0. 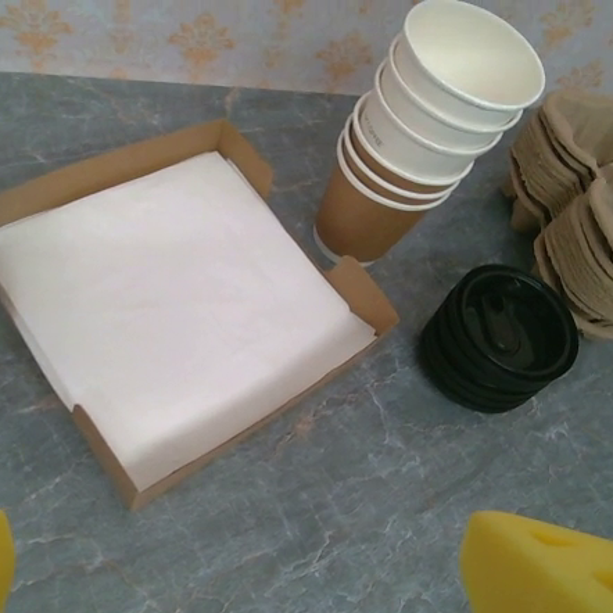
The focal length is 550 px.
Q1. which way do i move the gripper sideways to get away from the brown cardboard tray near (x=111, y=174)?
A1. Right

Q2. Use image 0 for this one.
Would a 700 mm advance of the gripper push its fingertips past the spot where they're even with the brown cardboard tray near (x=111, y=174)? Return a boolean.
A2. True

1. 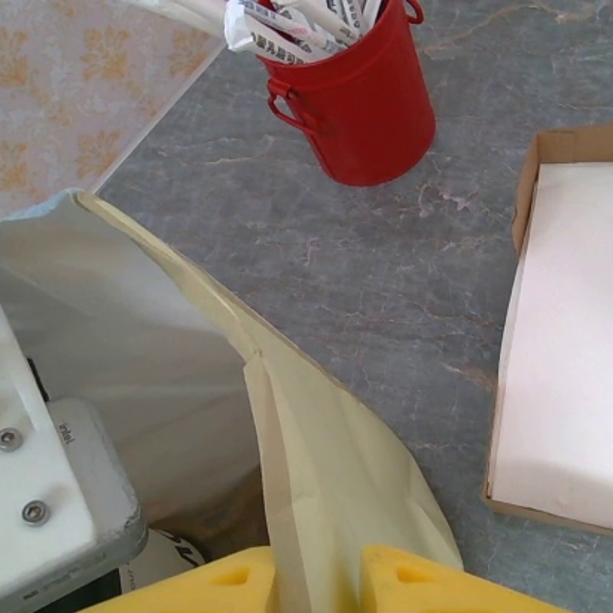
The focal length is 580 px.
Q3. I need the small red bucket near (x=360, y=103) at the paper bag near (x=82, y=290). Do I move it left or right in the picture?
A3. Left

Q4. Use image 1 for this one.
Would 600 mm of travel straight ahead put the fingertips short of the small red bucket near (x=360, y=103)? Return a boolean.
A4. False

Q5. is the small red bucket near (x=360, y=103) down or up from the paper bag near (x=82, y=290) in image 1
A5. Up

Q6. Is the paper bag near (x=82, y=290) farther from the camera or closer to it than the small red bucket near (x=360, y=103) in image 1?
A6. Closer

